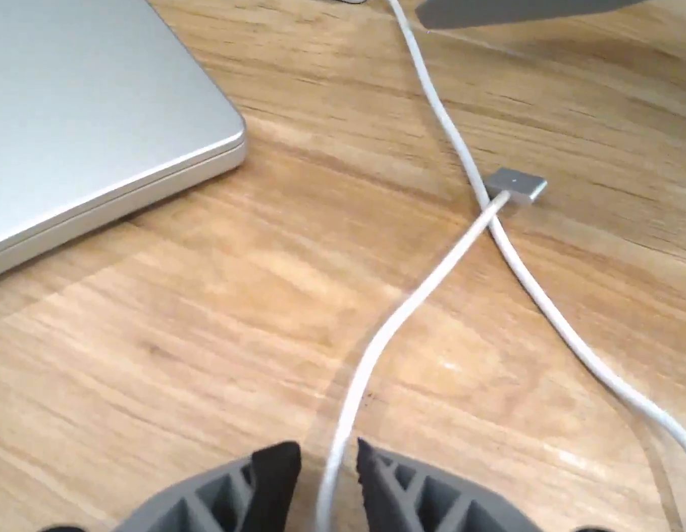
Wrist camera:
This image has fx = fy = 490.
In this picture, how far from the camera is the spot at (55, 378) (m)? 0.128
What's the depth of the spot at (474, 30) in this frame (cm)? 23.5
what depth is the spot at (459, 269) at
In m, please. 0.156
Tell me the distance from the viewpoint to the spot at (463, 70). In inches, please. 8.5
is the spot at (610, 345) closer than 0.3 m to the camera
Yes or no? Yes
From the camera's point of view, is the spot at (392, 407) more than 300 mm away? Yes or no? No
